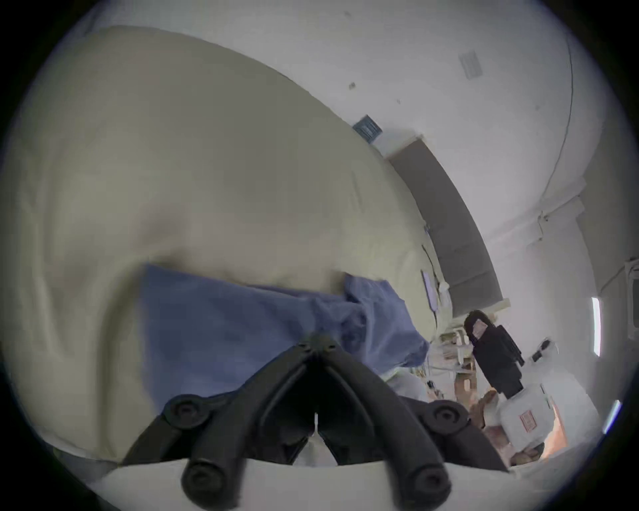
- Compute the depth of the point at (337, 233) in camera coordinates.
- Along the camera's viewing axis, the point at (337, 233) is 0.332 metres out.
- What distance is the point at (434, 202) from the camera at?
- Looking through the camera, the point at (434, 202) is about 0.921 metres away.
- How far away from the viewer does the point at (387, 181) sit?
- Seen from the camera, the point at (387, 181) lies at a depth of 0.809 metres.
